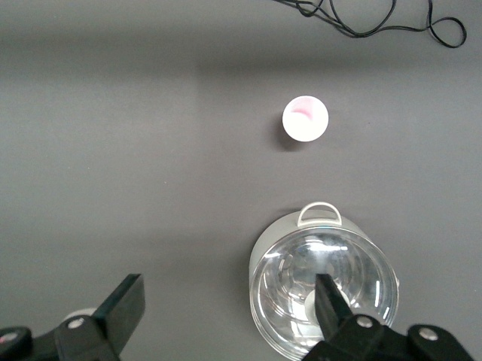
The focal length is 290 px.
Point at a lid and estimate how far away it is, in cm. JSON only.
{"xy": [335, 251], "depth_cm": 57.2}
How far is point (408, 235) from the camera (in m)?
0.589
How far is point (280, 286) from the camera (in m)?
0.568
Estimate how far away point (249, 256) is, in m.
0.608
